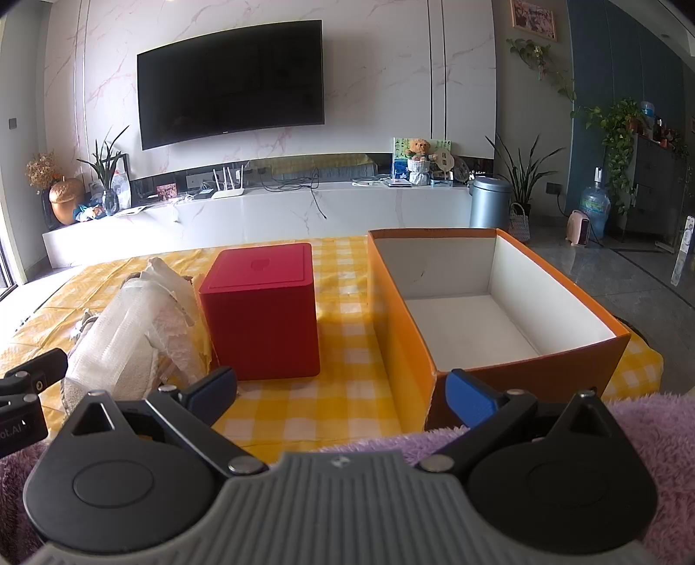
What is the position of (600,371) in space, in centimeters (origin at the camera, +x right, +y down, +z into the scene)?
(23.6, 7.1, 22.3)

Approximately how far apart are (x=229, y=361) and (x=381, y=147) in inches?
75.38

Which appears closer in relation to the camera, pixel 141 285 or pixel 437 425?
pixel 437 425

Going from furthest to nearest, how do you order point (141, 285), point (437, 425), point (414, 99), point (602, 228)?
1. point (602, 228)
2. point (414, 99)
3. point (141, 285)
4. point (437, 425)

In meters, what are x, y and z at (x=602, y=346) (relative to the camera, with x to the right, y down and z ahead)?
(0.219, 0.044, 0.208)

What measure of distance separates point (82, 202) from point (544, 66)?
3.560 m

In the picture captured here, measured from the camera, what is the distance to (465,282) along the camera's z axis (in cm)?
50.1

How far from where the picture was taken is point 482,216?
1.748 m

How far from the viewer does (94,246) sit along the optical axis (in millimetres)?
1775

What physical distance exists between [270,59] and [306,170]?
773 millimetres

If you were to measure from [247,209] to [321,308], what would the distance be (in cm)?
150.9

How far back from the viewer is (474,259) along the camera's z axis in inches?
19.08

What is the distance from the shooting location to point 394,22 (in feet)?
4.923

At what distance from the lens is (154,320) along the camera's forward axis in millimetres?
298

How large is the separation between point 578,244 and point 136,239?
9.888 feet

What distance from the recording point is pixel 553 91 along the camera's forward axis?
1715 millimetres

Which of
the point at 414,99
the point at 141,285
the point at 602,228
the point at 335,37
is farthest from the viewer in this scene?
the point at 602,228

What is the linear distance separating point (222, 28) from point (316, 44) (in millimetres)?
646

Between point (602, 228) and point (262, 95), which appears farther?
point (602, 228)

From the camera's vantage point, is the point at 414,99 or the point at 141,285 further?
the point at 414,99

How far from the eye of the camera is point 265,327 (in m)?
0.326

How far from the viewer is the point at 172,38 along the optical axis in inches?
55.22

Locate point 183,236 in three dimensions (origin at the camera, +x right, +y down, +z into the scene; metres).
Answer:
(-0.991, -0.354, 1.838)
